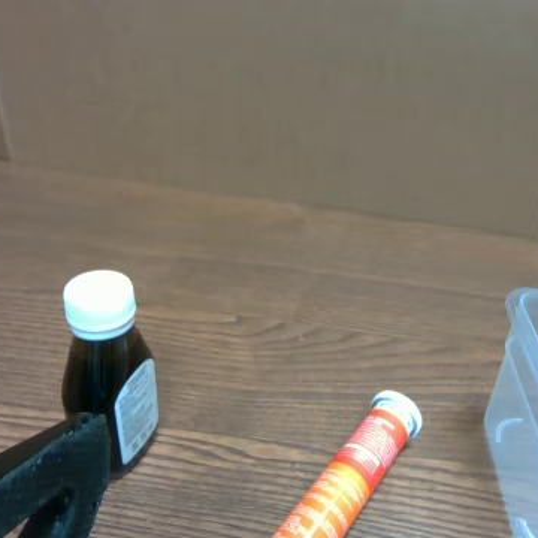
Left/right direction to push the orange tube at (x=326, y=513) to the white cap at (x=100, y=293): left.
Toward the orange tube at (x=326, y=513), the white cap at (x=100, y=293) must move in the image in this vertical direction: down.
